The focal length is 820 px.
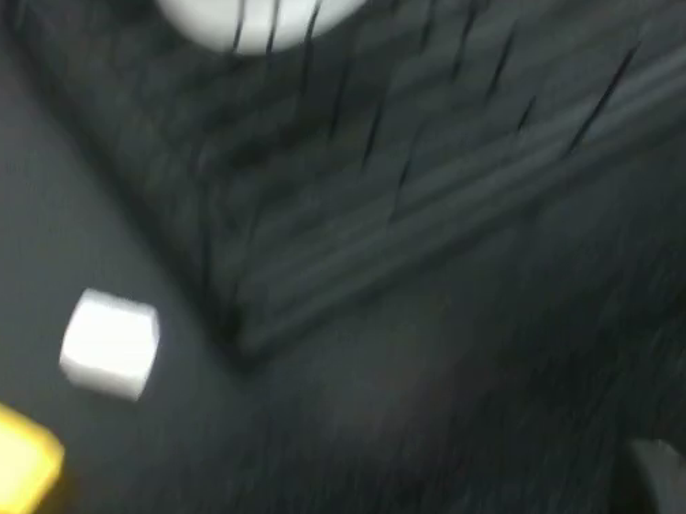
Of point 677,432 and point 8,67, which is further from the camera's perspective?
point 8,67

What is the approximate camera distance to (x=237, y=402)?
0.410m

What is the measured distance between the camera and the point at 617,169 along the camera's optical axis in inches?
19.86

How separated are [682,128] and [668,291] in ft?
0.400

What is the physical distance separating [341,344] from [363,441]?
5.4 cm

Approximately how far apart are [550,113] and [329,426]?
24.3 cm

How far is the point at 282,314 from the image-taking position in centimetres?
43.8

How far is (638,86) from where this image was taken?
21.05 inches

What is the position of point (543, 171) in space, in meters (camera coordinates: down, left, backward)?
(-0.051, -0.120, -0.494)

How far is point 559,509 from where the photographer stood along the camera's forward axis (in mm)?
397

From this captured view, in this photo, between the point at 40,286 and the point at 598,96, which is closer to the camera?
the point at 40,286

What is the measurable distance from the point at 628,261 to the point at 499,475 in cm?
15.4

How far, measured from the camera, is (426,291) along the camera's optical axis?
0.453 meters

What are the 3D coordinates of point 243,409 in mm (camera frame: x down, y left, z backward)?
(76, 50, -409)

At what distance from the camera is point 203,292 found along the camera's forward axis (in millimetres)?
440

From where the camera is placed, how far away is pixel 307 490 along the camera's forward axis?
0.391 meters

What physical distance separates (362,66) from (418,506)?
0.270 m

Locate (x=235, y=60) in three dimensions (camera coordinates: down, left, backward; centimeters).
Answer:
(-11.8, 6.5, -50.4)

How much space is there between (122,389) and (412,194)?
0.190m

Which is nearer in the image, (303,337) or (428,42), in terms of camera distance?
(303,337)

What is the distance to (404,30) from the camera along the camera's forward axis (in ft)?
1.748
